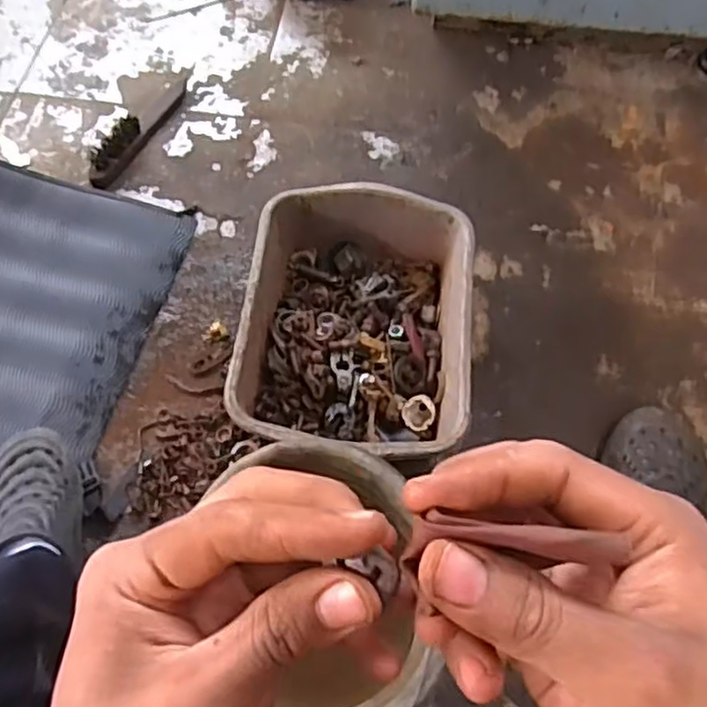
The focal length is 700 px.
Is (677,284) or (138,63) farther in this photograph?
(138,63)

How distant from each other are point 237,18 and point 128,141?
33.4cm

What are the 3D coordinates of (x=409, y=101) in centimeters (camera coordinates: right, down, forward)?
(8.9, -40.0, 108.8)

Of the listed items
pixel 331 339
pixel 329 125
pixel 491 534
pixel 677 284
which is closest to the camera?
pixel 491 534

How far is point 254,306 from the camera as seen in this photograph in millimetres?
810

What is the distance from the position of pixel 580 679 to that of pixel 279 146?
37.93 inches

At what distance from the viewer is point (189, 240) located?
98.2 cm

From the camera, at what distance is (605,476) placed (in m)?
0.22

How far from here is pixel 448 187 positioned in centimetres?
101.9

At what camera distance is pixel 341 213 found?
89.4cm

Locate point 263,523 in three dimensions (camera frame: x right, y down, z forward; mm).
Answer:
(-26, 48, 203)

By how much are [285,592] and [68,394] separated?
2.444ft

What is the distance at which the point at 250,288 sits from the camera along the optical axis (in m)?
0.81

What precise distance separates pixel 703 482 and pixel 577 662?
2.315ft

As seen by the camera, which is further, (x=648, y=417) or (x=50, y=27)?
(x=50, y=27)

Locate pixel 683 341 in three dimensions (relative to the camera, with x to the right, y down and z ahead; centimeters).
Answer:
(42.2, -1.8, 92.8)

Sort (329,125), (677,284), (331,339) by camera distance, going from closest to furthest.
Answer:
(331,339), (677,284), (329,125)

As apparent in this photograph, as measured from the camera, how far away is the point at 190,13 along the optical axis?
3.880 ft

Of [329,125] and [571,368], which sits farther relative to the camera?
[329,125]

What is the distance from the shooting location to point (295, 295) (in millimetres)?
912

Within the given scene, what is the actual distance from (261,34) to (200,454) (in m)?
0.73

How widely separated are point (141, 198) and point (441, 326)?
49.0cm

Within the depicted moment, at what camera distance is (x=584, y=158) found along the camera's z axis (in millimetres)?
1050
